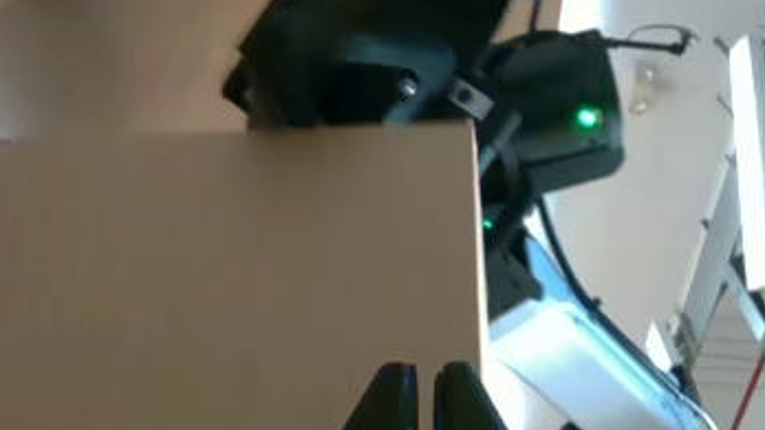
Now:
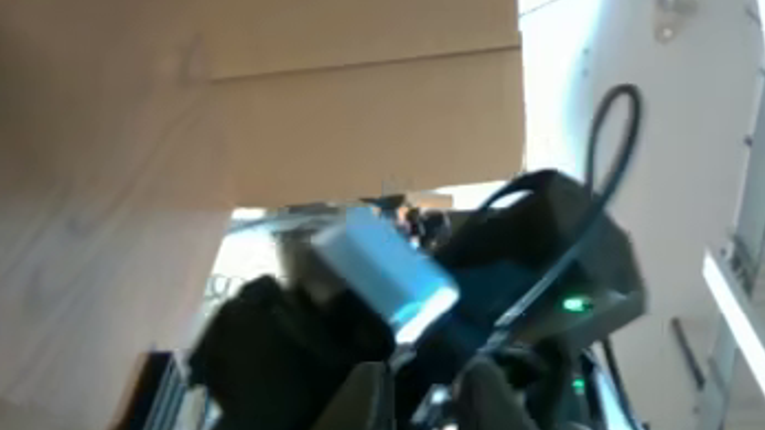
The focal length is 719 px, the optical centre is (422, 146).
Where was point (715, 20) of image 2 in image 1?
[688, 103]
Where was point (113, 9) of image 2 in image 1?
out of view
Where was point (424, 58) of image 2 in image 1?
hidden
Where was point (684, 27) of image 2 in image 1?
[658, 103]
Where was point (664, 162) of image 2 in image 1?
[624, 231]
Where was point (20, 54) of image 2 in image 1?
[126, 8]
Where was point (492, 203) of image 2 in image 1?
moved
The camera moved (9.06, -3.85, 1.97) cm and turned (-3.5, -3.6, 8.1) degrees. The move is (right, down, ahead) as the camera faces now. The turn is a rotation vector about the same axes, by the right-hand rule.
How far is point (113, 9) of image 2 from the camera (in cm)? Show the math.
Match in image 1: out of view, so can't triangulate
Depth by eye ~ 67.1 cm
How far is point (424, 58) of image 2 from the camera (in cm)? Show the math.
Match in image 1: hidden, so can't triangulate
Depth by eye ~ 93.4 cm
